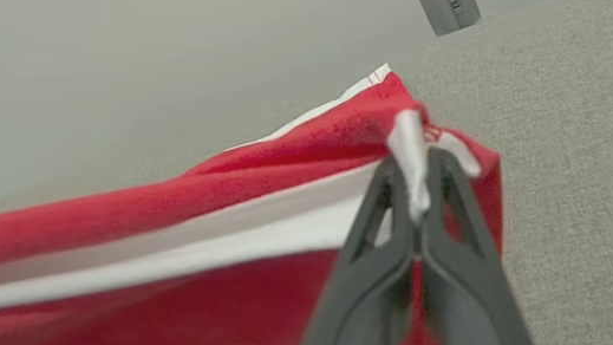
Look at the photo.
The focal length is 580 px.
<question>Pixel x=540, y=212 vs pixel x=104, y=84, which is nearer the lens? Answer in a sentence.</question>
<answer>That's pixel x=540, y=212.</answer>
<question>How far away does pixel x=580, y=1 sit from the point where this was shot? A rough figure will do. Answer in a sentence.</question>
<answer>Pixel x=580, y=1 sits about 38 centimetres away.</answer>
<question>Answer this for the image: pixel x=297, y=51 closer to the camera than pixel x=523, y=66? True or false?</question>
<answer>False.</answer>
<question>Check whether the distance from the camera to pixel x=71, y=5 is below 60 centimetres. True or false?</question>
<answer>False.</answer>
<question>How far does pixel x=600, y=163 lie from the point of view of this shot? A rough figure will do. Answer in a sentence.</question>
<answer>The depth is 24 centimetres.</answer>
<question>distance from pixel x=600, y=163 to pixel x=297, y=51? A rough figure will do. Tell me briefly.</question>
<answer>Looks like 59 centimetres.</answer>
